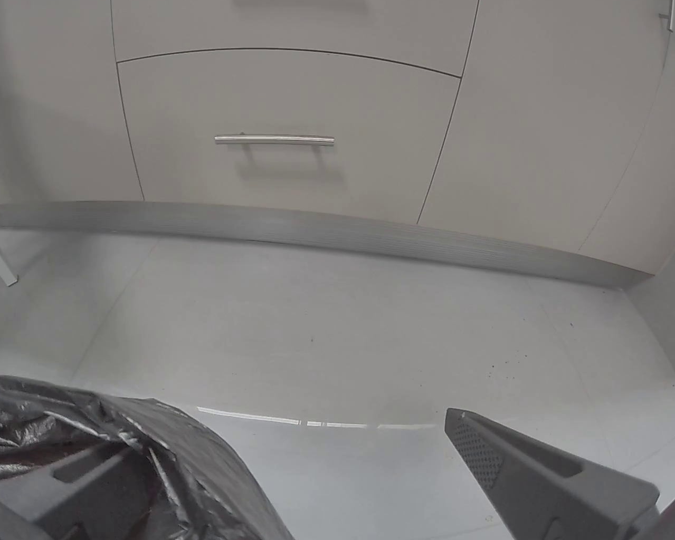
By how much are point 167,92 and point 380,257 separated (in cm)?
45.1

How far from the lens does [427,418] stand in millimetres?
306

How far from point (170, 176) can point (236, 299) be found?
0.714 ft

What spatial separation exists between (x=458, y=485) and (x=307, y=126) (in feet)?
1.535

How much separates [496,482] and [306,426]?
0.261m

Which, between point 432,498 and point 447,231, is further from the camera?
point 447,231

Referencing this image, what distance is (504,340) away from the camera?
0.420 meters

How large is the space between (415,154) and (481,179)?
11.0 cm

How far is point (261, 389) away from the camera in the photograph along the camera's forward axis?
0.995 feet

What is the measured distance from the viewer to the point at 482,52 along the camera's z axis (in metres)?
0.262

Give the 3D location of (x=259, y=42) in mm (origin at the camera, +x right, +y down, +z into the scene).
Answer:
(-84, -267, 255)

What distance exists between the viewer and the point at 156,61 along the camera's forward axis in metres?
0.249

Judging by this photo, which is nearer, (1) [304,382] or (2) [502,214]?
(1) [304,382]

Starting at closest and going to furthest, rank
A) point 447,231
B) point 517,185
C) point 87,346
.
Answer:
1. point 87,346
2. point 517,185
3. point 447,231

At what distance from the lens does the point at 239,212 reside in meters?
0.466

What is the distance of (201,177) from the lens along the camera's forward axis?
14.32 inches

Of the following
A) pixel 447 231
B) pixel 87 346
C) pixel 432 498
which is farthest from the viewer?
pixel 447 231

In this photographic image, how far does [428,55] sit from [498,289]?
445 millimetres

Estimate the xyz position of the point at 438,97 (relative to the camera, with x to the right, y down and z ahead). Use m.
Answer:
(0.130, -0.215, 0.302)

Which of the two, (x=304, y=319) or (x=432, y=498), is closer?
(x=432, y=498)

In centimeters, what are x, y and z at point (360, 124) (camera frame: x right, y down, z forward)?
(3.2, -18.6, 32.7)

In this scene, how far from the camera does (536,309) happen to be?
495 mm

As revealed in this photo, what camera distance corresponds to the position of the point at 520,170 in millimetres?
361
